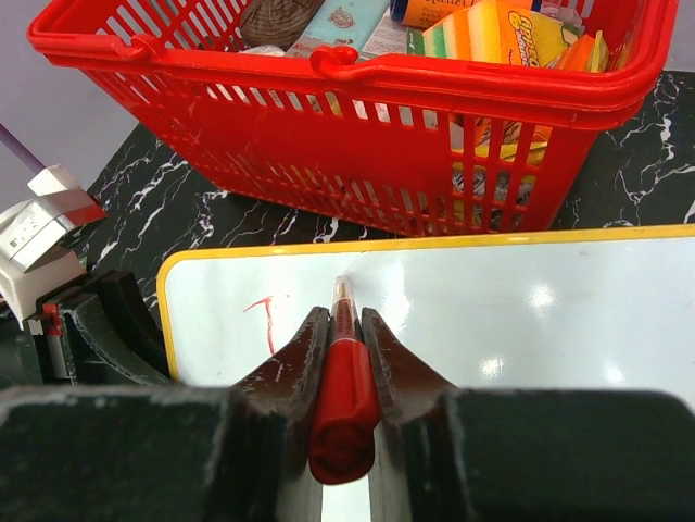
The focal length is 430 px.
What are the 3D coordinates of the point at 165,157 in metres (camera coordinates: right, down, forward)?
(-0.267, -0.156, 0.607)

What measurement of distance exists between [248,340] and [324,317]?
5.87 inches

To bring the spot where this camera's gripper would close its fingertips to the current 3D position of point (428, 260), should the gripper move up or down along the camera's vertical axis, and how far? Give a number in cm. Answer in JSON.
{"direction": "up", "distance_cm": 2.2}

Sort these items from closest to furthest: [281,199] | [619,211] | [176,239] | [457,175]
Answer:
[457,175], [619,211], [281,199], [176,239]

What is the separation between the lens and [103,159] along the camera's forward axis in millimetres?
645

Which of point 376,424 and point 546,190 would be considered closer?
point 376,424

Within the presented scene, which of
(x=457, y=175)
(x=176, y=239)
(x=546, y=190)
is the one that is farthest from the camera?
(x=176, y=239)

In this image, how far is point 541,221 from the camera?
0.30 m

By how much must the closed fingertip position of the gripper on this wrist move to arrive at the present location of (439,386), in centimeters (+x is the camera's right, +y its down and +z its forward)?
(1.9, 0.4, -6.7)

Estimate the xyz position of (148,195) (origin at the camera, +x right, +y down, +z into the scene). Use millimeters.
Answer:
(-281, -97, 583)

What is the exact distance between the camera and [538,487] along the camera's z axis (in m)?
0.03

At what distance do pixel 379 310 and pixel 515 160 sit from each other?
11.8 cm

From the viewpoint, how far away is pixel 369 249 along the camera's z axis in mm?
236

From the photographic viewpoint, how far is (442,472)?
3.9 cm

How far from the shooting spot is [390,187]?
0.35 metres

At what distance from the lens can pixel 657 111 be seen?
419 millimetres

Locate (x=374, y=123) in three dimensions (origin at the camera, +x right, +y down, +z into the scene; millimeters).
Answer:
(14, -91, 271)

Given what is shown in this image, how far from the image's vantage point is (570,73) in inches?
7.04

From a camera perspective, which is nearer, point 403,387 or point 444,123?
point 403,387

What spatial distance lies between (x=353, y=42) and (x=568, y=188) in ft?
0.94

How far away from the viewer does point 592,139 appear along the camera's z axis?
0.21 meters

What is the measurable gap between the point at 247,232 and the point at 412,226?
0.21m

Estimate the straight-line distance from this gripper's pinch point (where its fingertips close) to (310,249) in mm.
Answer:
105

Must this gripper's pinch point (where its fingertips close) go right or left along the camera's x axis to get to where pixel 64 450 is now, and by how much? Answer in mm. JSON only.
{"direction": "left", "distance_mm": 19}

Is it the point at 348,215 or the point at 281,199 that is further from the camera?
the point at 281,199

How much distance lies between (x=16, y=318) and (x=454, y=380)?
253mm

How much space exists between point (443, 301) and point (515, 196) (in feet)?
0.34
